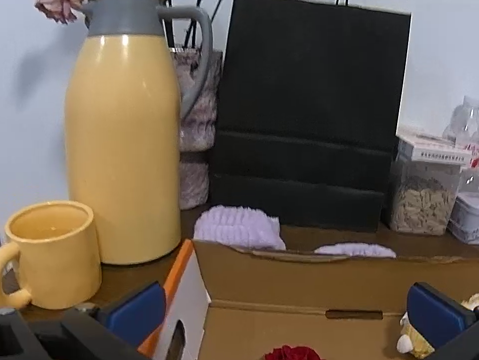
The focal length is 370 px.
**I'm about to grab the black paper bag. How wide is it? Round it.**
25 centimeters

